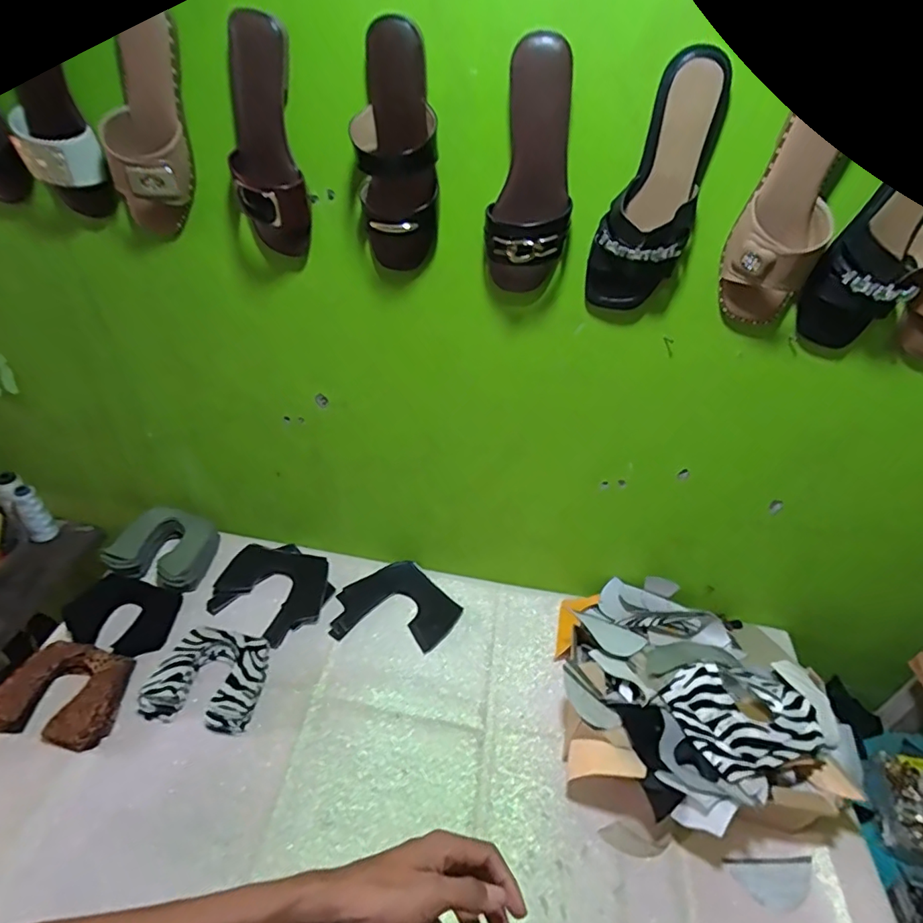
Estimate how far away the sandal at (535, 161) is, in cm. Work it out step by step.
Edge pixels: (530, 33), (527, 294)
Physical span ≈ 27.9 cm
Span in pixels = sqrt((530 - 527)^2 + (294 - 33)^2) = 261 px
Focal length ≈ 540 px
Distance = focal length * physical span / span in pixels = 540 * 27.9 / 261 = 57.7 cm
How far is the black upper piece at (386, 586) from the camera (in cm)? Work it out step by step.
Edge pixels: (332, 621), (458, 620)
Physical span ≈ 21.9 cm
Span in pixels = sqrt((458 - 332)^2 + (621 - 620)^2) = 126 px
Distance = focal length * physical span / span in pixels = 540 * 21.9 / 126 = 93.9 cm
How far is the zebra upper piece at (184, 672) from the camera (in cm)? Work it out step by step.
Edge pixels: (146, 680), (258, 701)
Physical span ≈ 17.0 cm
Span in pixels = sqrt((258 - 146)^2 + (701 - 680)^2) = 114 px
Distance = focal length * physical span / span in pixels = 540 * 17.0 / 114 = 80.5 cm
